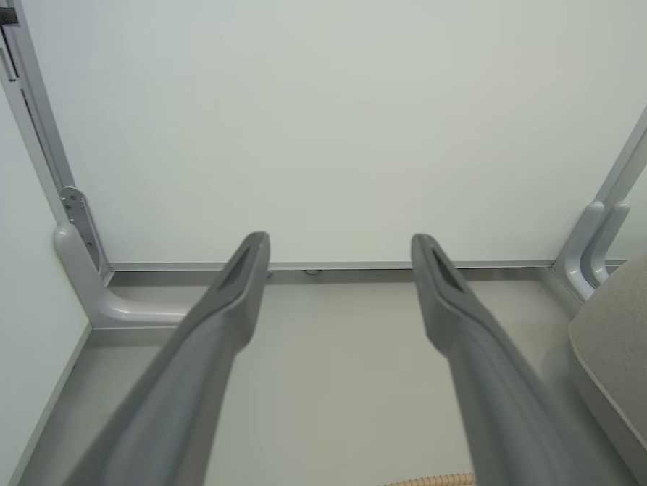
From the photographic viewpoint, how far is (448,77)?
514 mm

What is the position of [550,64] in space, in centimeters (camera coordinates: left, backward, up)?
(-35.5, -51.8, 27.8)

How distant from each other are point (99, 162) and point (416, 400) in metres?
0.629

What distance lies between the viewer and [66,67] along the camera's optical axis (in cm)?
44.5

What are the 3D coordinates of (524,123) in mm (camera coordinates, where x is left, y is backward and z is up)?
(-342, -574, 202)

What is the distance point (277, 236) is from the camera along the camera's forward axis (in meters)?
0.657

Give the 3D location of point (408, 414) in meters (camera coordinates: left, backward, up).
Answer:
(-0.136, -0.566, -0.272)

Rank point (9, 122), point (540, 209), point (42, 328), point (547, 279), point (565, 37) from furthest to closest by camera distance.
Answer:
point (547, 279), point (540, 209), point (565, 37), point (42, 328), point (9, 122)

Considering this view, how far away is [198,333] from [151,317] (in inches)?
21.95

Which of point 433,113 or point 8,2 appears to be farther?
point 433,113

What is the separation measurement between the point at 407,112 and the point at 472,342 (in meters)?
0.530

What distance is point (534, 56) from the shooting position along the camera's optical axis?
507mm

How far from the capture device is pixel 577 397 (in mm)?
603

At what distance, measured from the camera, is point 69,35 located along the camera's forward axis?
1.387 feet

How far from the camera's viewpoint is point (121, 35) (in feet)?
1.415

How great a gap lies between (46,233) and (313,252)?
419 mm

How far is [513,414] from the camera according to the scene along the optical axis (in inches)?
2.31

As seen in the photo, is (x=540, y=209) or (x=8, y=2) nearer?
(x=8, y=2)

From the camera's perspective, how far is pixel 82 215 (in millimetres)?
574

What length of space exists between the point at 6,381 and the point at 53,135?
0.330 m

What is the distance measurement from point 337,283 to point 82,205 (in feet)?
1.642

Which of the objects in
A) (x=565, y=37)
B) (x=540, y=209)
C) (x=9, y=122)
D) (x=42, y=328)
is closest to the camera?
(x=9, y=122)
